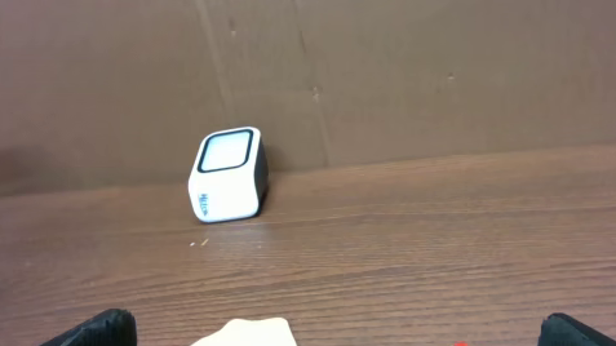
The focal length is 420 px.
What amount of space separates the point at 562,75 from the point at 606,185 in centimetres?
15.7

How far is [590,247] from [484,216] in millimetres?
108

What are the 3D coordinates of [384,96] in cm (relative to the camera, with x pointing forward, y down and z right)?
(59.5, -11.0, 11.0)

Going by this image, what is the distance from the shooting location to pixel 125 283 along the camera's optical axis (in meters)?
0.482

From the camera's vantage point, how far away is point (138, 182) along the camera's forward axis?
30.90 inches

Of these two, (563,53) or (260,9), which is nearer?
(563,53)

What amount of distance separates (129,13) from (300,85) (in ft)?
0.913

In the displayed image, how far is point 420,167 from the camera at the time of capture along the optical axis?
23.39 inches

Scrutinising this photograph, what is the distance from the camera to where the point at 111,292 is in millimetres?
472

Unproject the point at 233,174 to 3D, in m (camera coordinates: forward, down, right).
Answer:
(0.550, 0.003, -0.095)

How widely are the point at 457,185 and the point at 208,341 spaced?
1.150 ft

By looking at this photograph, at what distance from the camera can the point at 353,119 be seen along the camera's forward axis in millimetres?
624

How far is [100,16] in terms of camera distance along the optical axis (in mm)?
664

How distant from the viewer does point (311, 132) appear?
65.1 centimetres

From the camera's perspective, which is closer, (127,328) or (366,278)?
(127,328)

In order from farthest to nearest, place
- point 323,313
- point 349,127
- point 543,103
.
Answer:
1. point 349,127
2. point 543,103
3. point 323,313

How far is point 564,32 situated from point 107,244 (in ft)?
2.135

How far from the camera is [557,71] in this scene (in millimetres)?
517

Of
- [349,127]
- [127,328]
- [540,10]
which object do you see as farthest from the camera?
[349,127]

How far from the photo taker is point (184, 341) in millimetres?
375

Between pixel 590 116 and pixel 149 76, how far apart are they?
652mm

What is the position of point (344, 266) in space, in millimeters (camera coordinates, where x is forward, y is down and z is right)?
(423, 95, 38)

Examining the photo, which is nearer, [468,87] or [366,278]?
[366,278]
